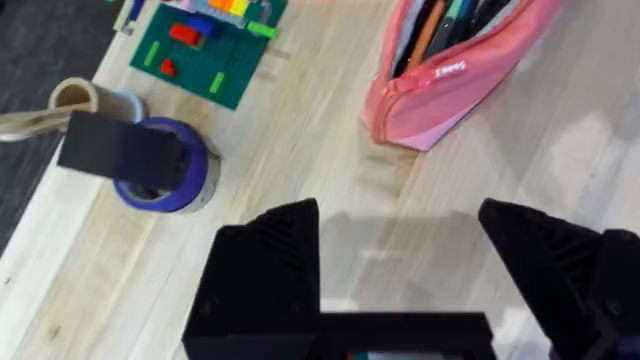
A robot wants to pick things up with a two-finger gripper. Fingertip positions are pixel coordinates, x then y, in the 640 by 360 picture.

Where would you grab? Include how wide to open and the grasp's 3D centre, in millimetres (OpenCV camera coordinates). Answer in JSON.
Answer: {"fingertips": [[199, 94], [245, 76]], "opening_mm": 59, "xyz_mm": [-107, -110, 410]}

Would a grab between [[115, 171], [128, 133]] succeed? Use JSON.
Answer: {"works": false, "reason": "too_narrow"}

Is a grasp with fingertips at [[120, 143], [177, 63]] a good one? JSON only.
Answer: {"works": false, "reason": "finger_hits_object"}

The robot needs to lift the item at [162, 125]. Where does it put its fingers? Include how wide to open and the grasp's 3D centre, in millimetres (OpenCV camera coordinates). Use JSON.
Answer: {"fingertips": [[108, 192], [135, 113]], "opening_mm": 71, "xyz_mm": [-166, -27, 310]}

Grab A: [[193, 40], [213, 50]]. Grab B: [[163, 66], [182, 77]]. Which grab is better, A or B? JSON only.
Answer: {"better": "B", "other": "misses"}

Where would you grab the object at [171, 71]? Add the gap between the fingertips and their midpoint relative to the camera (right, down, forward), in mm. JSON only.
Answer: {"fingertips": [[161, 79], [180, 59]], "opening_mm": 32, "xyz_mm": [-173, -135, 430]}

